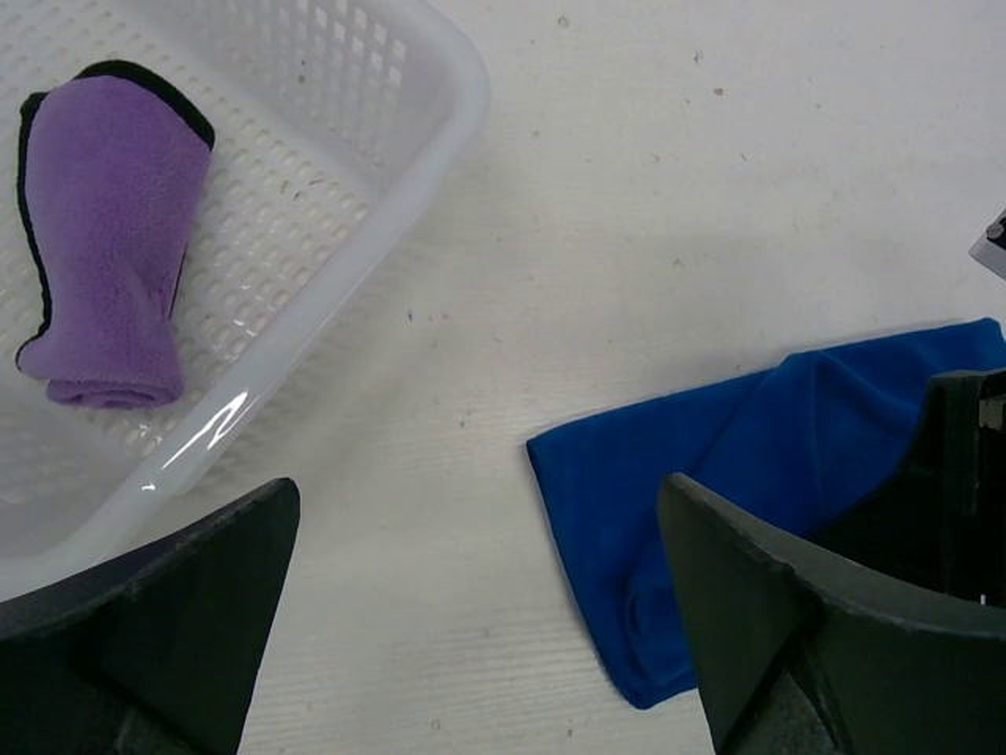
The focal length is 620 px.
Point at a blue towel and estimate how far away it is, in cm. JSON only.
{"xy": [797, 439], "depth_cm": 32.8}
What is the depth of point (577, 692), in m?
0.298
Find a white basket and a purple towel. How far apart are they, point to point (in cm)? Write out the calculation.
White basket: at (343, 106), depth: about 29.8 cm
Purple towel: at (113, 150), depth: about 25.0 cm
Gap across the image: about 9.1 cm
Depth gap = 29.8 - 25.0 = 4.8 cm
Straight-line distance = sqrt(gap across the image^2 + depth gap^2) = sqrt(9.1^2 + 4.8^2) = 10.3 cm
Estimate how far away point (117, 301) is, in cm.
24.1
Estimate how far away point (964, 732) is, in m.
0.056
